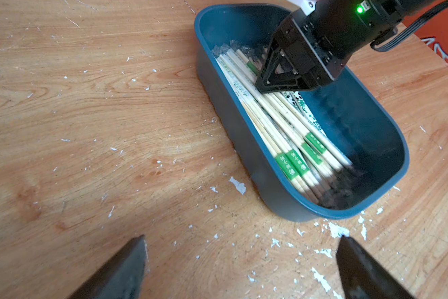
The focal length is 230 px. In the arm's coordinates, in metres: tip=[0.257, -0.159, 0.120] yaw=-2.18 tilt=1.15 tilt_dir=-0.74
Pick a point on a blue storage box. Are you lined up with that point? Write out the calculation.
Blue storage box: at (358, 126)
Spot straight below the gripper: (199, 275)
Offset right in the image: about 0.173 m
Offset up in the image: about 0.142 m
Image right, in the arm's axes = (cos(yaw), sin(yaw)) = (cos(-2.18), sin(-2.18)) = (-0.572, -0.820)
Image up, in the arm's axes = (-sin(yaw), cos(yaw)) = (0.820, -0.572)
Move = offset right * image right + offset up * image up = 0.173 * (-0.572, -0.820) + 0.142 * (0.820, -0.572) = (0.017, -0.223) m
New position = tip + move = (0.257, -0.159) + (0.017, -0.223) = (0.274, -0.382) m
Distance to move = sqrt(0.017^2 + (-0.223)^2) = 0.224 m
Lined up (within 0.02 m)? 0.224 >= 0.02, so no
